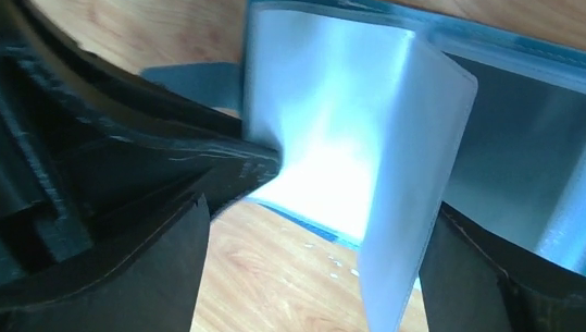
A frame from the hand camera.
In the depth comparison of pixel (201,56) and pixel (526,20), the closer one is pixel (526,20).
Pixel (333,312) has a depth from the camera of 23.1 cm.
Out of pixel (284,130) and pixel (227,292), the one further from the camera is pixel (227,292).
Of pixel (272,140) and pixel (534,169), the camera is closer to pixel (534,169).
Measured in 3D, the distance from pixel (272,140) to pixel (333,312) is 9.6 cm.
